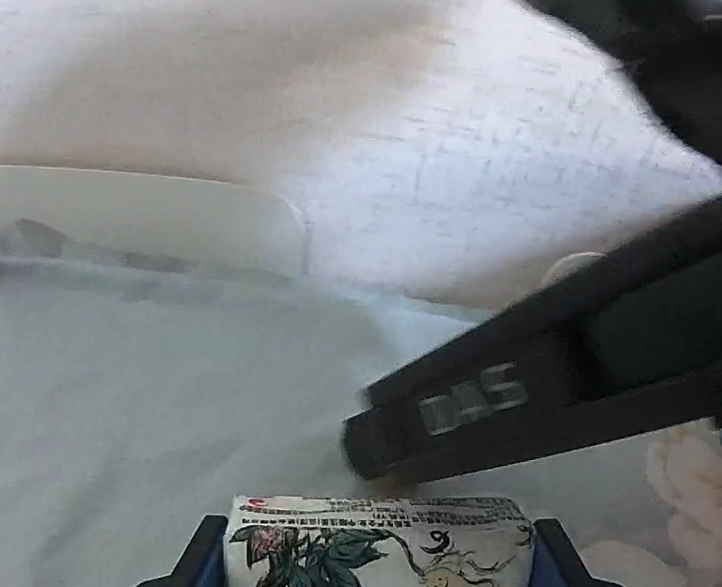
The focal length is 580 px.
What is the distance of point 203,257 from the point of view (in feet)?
0.84

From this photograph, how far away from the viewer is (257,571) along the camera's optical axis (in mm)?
96

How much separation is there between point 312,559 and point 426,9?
17.4 cm

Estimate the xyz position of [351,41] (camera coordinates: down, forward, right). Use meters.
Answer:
(-0.092, 0.194, -0.004)

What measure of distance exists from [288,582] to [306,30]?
177 mm

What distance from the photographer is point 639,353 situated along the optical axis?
0.205ft

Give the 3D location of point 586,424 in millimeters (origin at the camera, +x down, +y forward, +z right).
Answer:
(16, 69, 29)

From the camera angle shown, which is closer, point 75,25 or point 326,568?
point 326,568

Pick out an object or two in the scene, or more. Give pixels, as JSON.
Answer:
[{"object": "floral cloth", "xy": [5, 465]}]

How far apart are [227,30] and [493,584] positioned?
0.19 metres

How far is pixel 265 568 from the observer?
96 millimetres

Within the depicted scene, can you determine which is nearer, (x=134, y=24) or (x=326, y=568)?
(x=326, y=568)

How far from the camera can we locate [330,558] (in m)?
0.10

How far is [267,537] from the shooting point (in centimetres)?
9.7

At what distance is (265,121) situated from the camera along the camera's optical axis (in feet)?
0.71

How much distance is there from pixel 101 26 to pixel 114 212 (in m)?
0.09

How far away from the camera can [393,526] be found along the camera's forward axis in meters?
0.10
